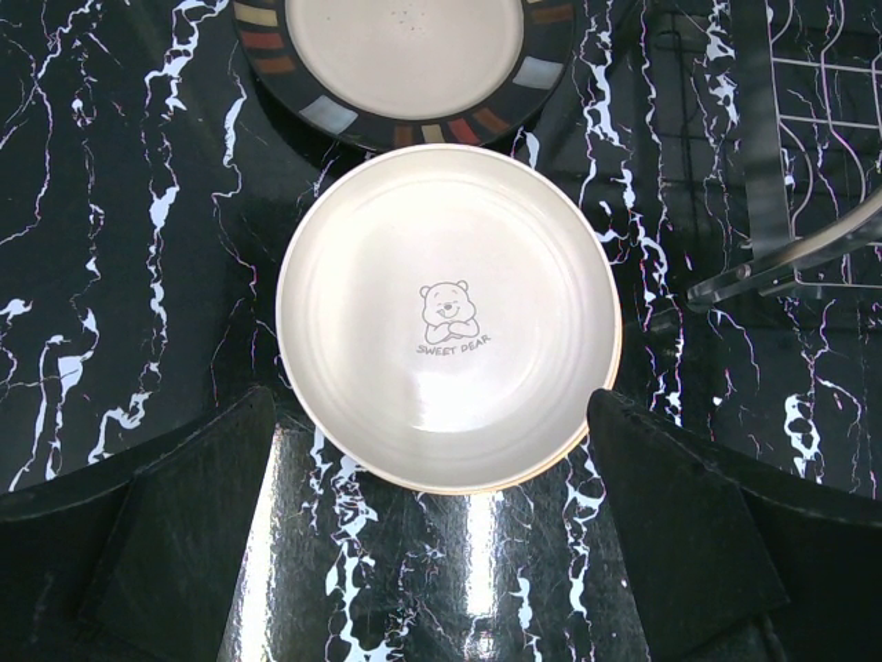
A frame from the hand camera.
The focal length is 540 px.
Would the cream plate seen at (448, 317) make it through a 450 millimetres-wide passage? Write 1 for yes and 0 for no.

1

Depth reading at the cream plate seen at (448, 317)? A rough figure will do. Reply in plain English.

Relative to the camera, the cream plate seen at (448, 317) sits at a depth of 325 millimetres.

